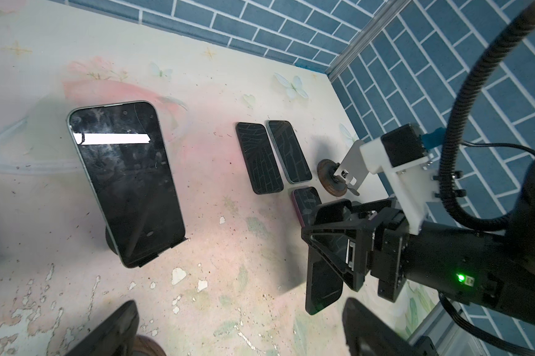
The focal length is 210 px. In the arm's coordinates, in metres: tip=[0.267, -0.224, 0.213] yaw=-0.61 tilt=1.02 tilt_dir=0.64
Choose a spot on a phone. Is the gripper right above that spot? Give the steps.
Phone: at (116, 133)
Going straight down, the gripper lands at: (160, 307)
Gap right in the picture ≈ -0.078 m
Gap up in the picture ≈ 0.126 m
Picture right, in the arm's axes = (cos(yaw), sin(yaw)) = (cos(-0.61), sin(-0.61)) = (0.820, -0.573)
Picture up, in the arm's axes = (-sin(yaw), cos(yaw)) = (0.573, 0.820)
Move = gap right × picture right + gap up × picture up = -0.078 × (0.820, -0.573) + 0.126 × (0.573, 0.820) = (0.008, 0.148) m
New position = tip + move = (0.267, -0.224) + (0.008, 0.148) = (0.275, -0.076) m
Distance to move = √(0.008² + 0.148²) = 0.148 m
Lined up (within 0.02 m)? 0.148 ≥ 0.02, so no
